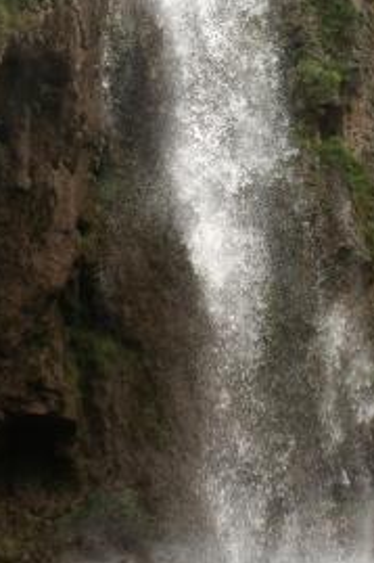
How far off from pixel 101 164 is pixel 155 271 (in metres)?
2.34

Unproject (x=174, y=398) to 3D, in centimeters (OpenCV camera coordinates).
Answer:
(-20, 197, 1757)

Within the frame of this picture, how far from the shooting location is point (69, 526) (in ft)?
53.3

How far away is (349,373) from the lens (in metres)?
19.1

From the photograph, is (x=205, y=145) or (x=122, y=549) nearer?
(x=122, y=549)

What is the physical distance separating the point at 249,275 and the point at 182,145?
289 centimetres

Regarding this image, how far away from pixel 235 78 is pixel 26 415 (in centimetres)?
859

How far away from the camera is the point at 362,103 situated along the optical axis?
74.7ft

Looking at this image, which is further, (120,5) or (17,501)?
(120,5)

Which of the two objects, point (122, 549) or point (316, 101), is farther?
point (316, 101)

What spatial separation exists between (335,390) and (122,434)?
4.09 metres

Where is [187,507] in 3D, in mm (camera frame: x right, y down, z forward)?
(16, 3579, 16691)

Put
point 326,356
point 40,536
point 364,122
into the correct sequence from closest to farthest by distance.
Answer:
point 40,536, point 326,356, point 364,122

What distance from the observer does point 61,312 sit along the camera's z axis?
18.0 m

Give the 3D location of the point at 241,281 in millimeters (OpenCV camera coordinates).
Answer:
(1008, -15, 18576)

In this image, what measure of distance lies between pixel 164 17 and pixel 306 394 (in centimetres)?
817

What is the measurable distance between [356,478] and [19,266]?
7.16 meters

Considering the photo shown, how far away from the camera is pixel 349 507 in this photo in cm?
1795

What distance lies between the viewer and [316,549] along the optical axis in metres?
17.0

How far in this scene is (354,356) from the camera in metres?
19.4

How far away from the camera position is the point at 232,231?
1898cm

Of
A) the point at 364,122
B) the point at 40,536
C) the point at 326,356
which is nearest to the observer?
the point at 40,536

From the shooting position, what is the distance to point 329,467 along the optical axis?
18.0 meters
